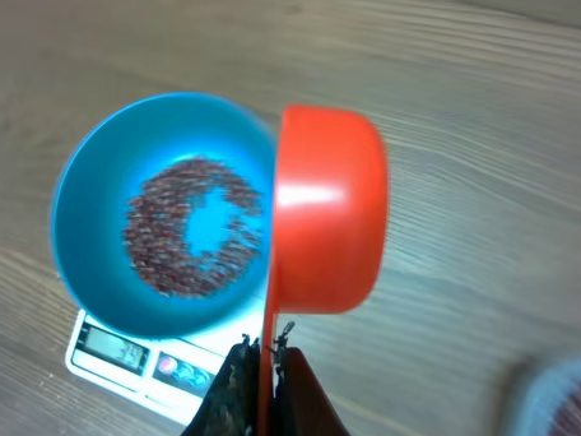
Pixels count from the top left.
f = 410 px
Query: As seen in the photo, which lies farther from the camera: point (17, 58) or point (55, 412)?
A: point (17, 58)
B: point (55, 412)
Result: A: point (17, 58)
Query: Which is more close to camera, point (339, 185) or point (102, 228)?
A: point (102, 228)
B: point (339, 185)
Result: B: point (339, 185)
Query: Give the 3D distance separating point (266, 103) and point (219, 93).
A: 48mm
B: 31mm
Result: A: 48mm
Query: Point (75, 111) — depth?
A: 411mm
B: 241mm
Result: A: 411mm
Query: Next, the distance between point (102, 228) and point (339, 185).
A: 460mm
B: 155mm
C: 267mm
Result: C: 267mm
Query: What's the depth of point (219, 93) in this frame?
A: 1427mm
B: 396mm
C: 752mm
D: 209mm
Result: B: 396mm
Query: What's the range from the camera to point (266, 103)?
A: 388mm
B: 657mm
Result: A: 388mm
